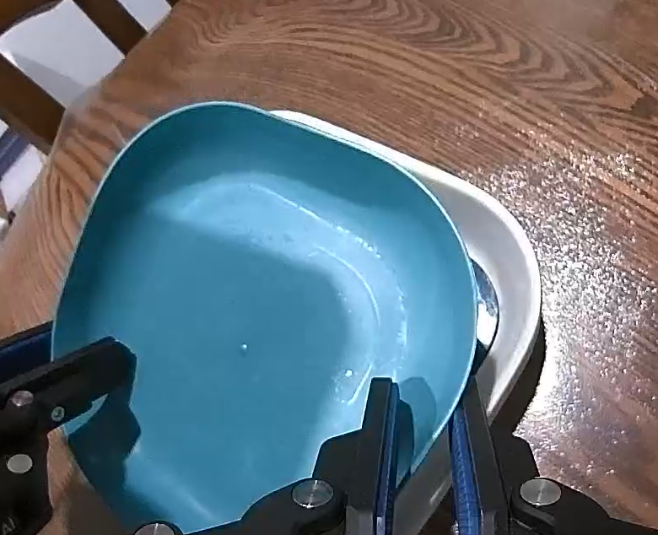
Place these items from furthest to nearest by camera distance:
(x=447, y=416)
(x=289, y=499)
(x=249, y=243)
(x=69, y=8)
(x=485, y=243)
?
(x=69, y=8)
(x=249, y=243)
(x=485, y=243)
(x=447, y=416)
(x=289, y=499)

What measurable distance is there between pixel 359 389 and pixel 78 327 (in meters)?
0.10

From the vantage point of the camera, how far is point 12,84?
1.021 ft

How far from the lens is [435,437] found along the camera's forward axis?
0.378ft

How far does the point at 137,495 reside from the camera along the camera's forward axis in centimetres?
14.4

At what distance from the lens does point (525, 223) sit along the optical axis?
17.2 cm

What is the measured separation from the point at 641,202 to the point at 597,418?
3.12 inches

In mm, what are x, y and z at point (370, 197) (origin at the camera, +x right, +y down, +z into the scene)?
(12, -20, 148)

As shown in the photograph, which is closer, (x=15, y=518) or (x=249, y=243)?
(x=15, y=518)

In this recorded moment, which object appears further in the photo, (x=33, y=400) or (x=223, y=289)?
(x=223, y=289)

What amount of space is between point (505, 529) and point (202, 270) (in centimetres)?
12.5

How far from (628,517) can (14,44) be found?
5.730ft

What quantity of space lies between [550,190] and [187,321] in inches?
5.25

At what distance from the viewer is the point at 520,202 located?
0.576 ft

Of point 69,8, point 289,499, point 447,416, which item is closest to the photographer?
point 289,499

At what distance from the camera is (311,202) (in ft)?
0.52

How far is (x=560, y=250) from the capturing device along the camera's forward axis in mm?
163

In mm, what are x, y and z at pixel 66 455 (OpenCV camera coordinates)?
(-118, 81, 198)

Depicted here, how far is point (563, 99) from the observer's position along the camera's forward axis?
0.19 m

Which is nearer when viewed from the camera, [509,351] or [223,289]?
[509,351]

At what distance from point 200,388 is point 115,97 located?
0.723 ft

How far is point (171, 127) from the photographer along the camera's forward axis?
0.534 feet

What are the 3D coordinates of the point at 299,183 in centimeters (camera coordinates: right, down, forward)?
(-1.0, -2.6, 16.1)
